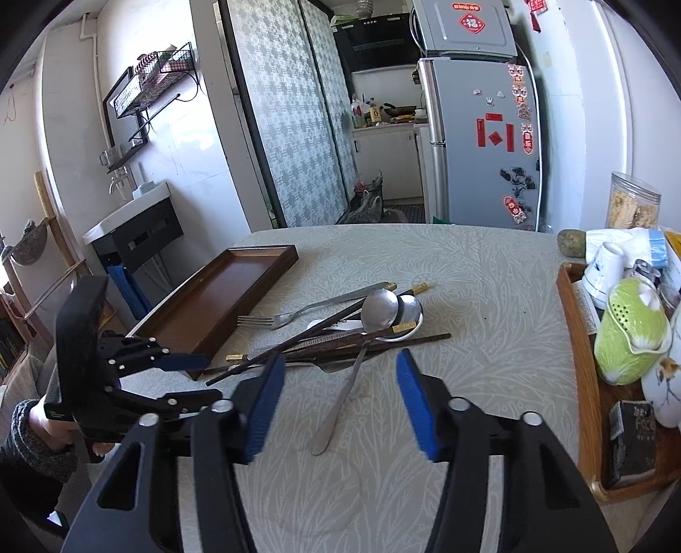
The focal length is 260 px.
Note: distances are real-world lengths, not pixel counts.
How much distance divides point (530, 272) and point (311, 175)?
4.384 ft

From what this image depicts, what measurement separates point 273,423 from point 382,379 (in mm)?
108

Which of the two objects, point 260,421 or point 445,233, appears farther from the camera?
point 445,233

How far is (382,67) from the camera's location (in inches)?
74.85

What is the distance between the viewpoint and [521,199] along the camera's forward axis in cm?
74.0

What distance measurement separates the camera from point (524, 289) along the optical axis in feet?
0.90

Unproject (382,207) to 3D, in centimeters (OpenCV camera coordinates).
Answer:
(31.3, -52.1, 190.7)

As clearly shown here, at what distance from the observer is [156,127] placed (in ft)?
2.39

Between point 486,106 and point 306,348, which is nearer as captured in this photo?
point 306,348

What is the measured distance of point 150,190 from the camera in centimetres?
83.1

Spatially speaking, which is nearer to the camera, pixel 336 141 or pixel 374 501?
pixel 374 501

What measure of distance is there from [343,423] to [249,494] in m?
0.10

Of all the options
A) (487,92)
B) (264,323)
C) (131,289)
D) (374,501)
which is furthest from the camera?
(131,289)

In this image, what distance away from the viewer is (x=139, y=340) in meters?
0.21

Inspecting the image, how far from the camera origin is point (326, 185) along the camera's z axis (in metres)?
1.62

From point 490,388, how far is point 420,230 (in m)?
0.34

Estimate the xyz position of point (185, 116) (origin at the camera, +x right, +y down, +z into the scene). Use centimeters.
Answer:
(-54.7, -57.6, 68.1)

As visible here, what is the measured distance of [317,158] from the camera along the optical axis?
4.869 ft

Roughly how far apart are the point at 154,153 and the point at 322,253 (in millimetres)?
959

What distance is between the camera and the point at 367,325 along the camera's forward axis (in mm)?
263

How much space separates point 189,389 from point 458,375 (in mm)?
292

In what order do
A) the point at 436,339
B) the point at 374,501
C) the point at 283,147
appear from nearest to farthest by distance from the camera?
the point at 374,501 < the point at 436,339 < the point at 283,147

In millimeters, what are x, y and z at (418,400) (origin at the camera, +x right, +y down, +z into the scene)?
(29, 45, 85)
